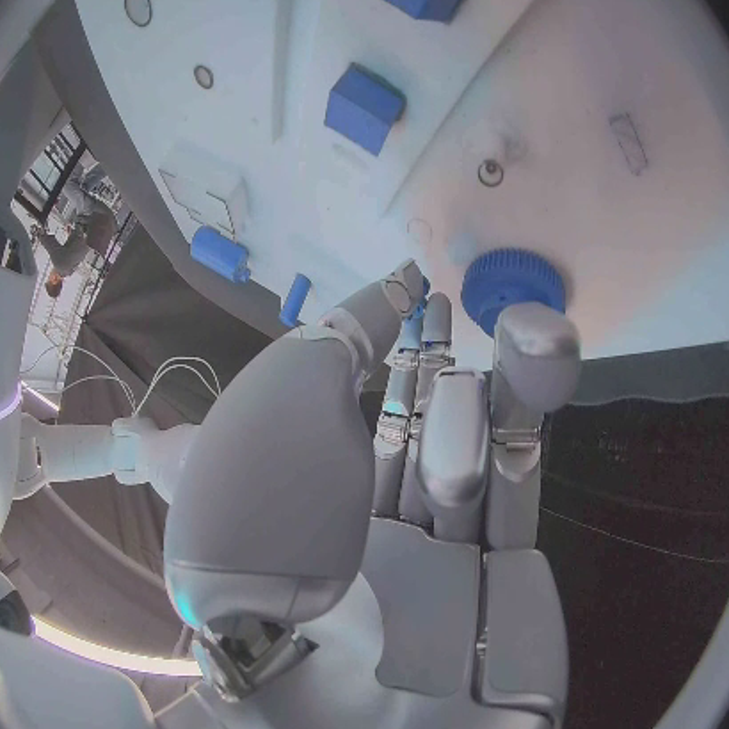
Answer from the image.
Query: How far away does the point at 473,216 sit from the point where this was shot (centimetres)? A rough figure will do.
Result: 10
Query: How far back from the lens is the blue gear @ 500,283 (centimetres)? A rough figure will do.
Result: 11
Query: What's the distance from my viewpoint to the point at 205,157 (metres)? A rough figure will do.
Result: 0.13
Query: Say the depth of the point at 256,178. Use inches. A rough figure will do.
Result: 5
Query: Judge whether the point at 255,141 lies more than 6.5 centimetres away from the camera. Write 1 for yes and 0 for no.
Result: 1
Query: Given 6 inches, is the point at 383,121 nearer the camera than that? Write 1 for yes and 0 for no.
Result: 1
